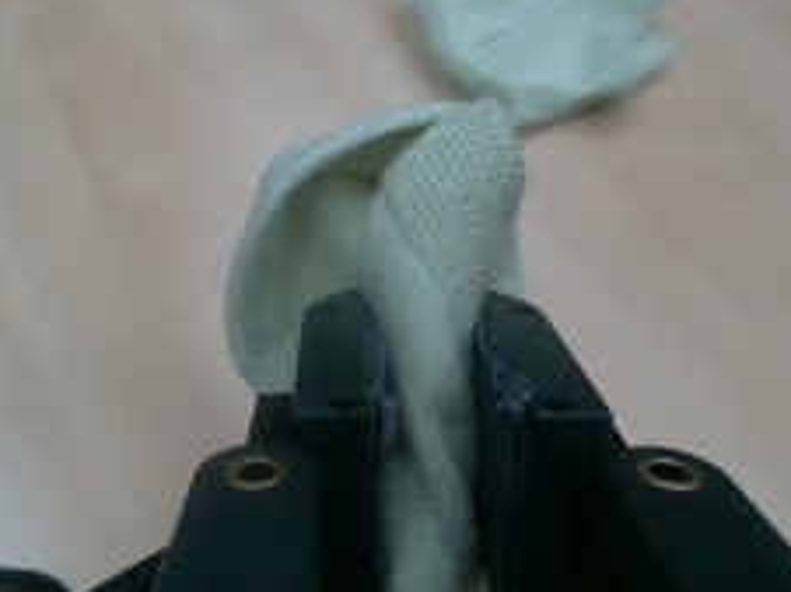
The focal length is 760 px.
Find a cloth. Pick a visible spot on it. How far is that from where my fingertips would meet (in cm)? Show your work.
Where the fingertips would meet: at (401, 366), depth ≈ 11.2 cm
Cloth: at (547, 43), depth ≈ 25.7 cm
Ahead = object depth - fingertip depth = 25.7 - 11.2 = 14.5 cm
Right of the fingertips ≈ 6.1 cm
Down from the fingertips ≈ -10.1 cm
Total distance = √(ahead² + right² + down²) = √(14.5² + 6.1² + (-10.1)²) = 18.7 cm
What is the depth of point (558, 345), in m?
0.088
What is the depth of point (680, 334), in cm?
21.9
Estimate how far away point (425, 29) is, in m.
0.263
